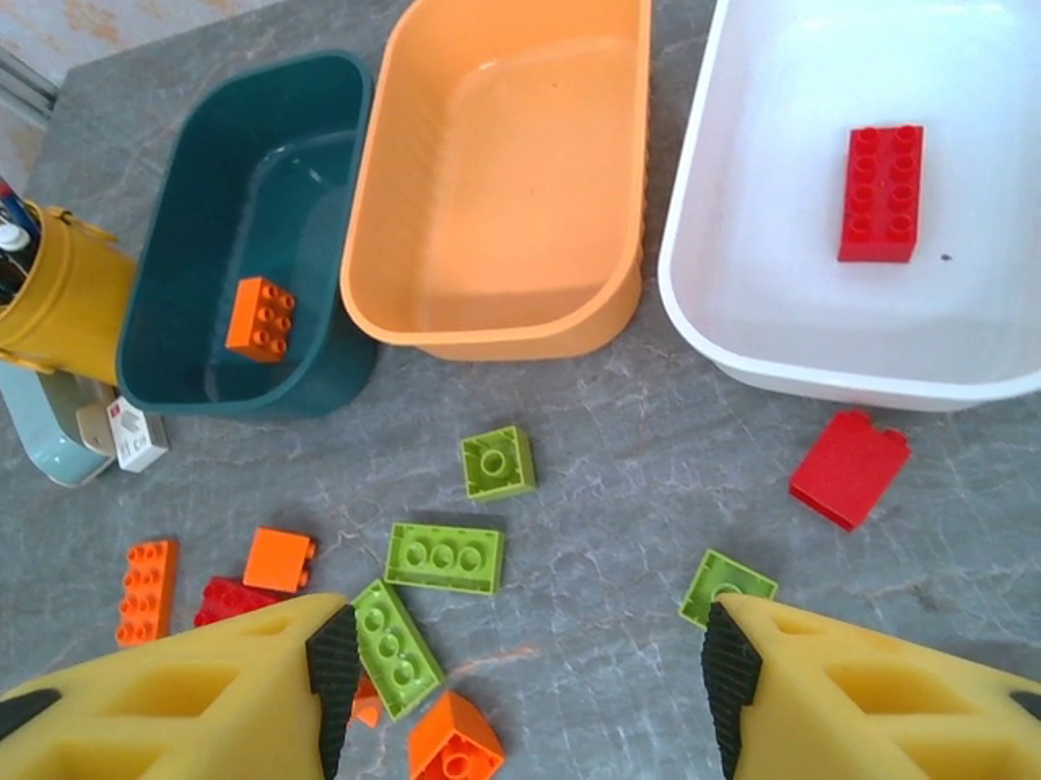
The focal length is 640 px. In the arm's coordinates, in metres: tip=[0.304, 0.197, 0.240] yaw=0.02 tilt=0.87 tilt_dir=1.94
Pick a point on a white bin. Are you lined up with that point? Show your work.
White bin: pixel (732, 244)
Where the gripper would land if it went straight down: (715, 615)
Error right in the image: about 0.028 m
Error up in the image: about 0.183 m
Image right, in the arm's axes = (cos(yaw), sin(yaw)) = (cos(0.02), sin(0.02)) = (1.000, 0.020)
Image up, in the arm's axes = (-sin(yaw), cos(yaw)) = (-0.020, 1.000)
Move = error right * image right + error up * image up = 0.028 * (1.000, 0.020) + 0.183 * (-0.020, 1.000) = (0.024, 0.184) m
Goal = tip + move = (0.304, 0.197) + (0.024, 0.184) = (0.328, 0.381) m
Distance to move = sqrt(0.024^2 + 0.184^2) = 0.186 m
Lined up (within 0.02 m)? 0.186 >= 0.02, so no
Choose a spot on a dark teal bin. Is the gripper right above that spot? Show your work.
Dark teal bin: pixel (178, 262)
Where the gripper would land if it went straight down: (715, 615)
Error right in the image: about -0.328 m
Error up in the image: about 0.228 m
Image right, in the arm's axes = (cos(yaw), sin(yaw)) = (cos(0.02), sin(0.02)) = (1.000, 0.020)
Image up, in the arm's axes = (-sin(yaw), cos(yaw)) = (-0.020, 1.000)
Move = error right * image right + error up * image up = -0.328 * (1.000, 0.020) + 0.228 * (-0.020, 1.000) = (-0.333, 0.221) m
Goal = tip + move = (0.304, 0.197) + (-0.333, 0.221) = (-0.029, 0.418) m
Distance to move = sqrt((-0.333)^2 + 0.221^2) = 0.400 m
Lined up (within 0.02 m)? 0.400 >= 0.02, so no
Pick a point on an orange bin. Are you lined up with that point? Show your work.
Orange bin: pixel (488, 179)
Where the gripper would land if it went straight down: (715, 615)
Error right in the image: about -0.114 m
Error up in the image: about 0.264 m
Image right, in the arm's axes = (cos(yaw), sin(yaw)) = (cos(0.02), sin(0.02)) = (1.000, 0.020)
Image up, in the arm's axes = (-sin(yaw), cos(yaw)) = (-0.020, 1.000)
Move = error right * image right + error up * image up = -0.114 * (1.000, 0.020) + 0.264 * (-0.020, 1.000) = (-0.119, 0.262) m
Goal = tip + move = (0.304, 0.197) + (-0.119, 0.262) = (0.185, 0.459) m
Distance to move = sqrt((-0.119)^2 + 0.262^2) = 0.288 m
Lined up (within 0.02 m)? 0.288 >= 0.02, so no
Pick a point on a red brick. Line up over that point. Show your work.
Red brick: pixel (848, 468)
Where the gripper would land if it went straight down: (715, 615)
Error right in the image: about 0.062 m
Error up in the image: about 0.056 m
Image right, in the arm's axes = (cos(yaw), sin(yaw)) = (cos(0.02), sin(0.02)) = (1.000, 0.020)
Image up, in the arm's axes = (-sin(yaw), cos(yaw)) = (-0.020, 1.000)
Move = error right * image right + error up * image up = 0.062 * (1.000, 0.020) + 0.056 * (-0.020, 1.000) = (0.061, 0.057) m
Goal = tip + move = (0.304, 0.197) + (0.061, 0.057) = (0.365, 0.254) m
Distance to move = sqrt(0.061^2 + 0.057^2) = 0.083 m
Lined up already (within 0.02 m)? 0.083 >= 0.02, so no
